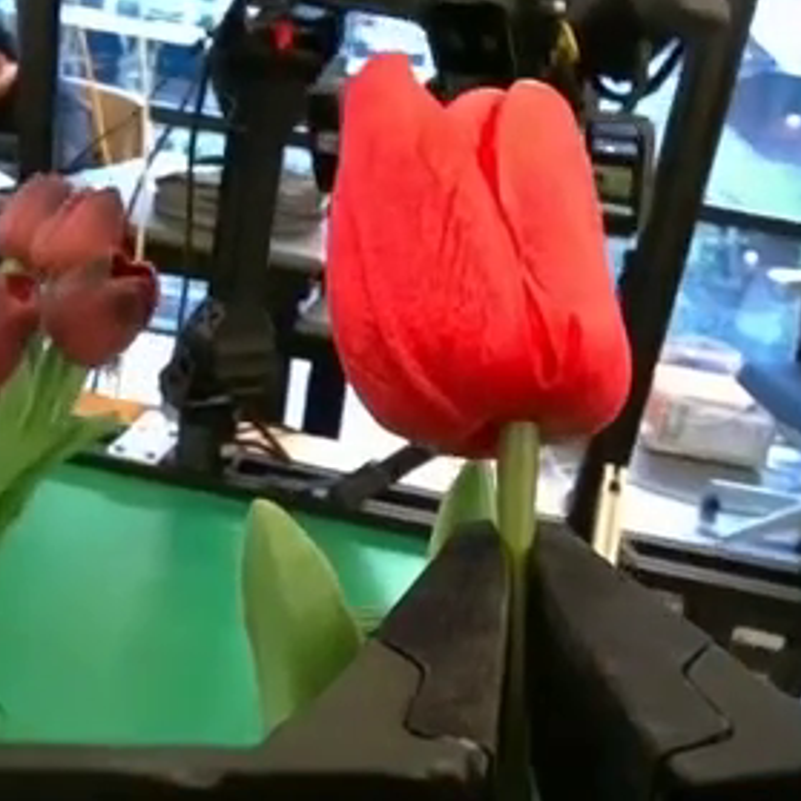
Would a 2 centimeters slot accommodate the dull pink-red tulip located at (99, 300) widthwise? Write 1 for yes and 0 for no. 0
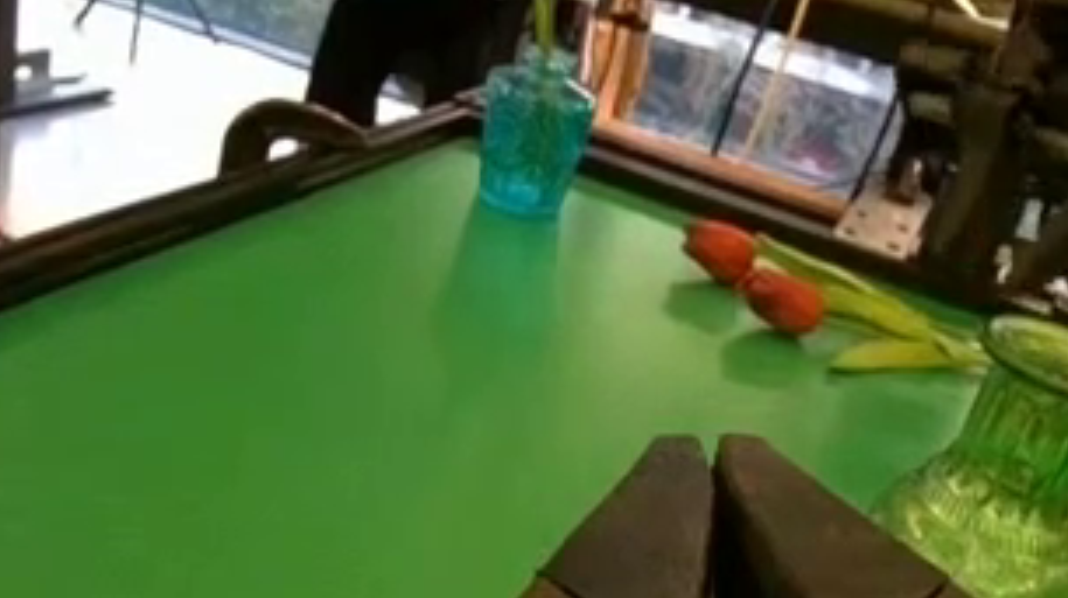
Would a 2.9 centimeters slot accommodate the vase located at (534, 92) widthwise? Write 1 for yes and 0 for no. 0
